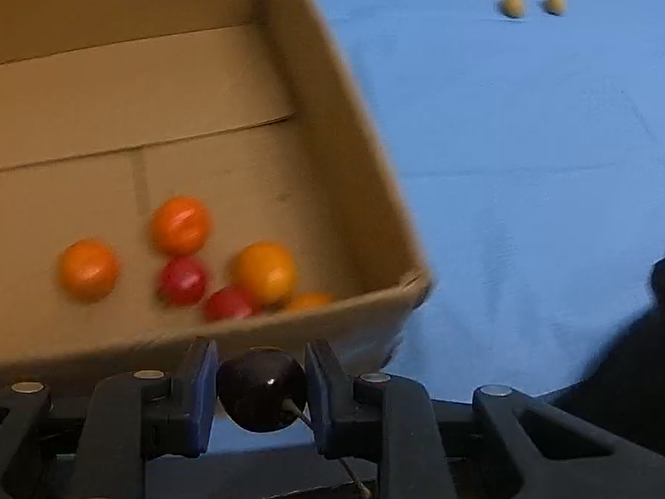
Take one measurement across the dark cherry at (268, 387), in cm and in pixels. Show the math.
True size ≈ 2.1 cm
Endpoints: (225, 409), (302, 370)
Size in the image = √((302 − 225)² + (409 − 370)²) = 86 px
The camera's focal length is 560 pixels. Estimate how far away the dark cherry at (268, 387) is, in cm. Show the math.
Distance from the camera = focal length × true size ÷ size in the image = 560 × 2.1 ÷ 86 = 13.7 cm
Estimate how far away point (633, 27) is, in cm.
58.8
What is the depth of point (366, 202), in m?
0.333
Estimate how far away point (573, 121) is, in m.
0.494
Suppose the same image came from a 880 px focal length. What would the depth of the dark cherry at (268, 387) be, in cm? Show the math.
Distance from the camera = focal length × true size ÷ size in the image = 880 × 2.1 ÷ 86 = 21.5 cm
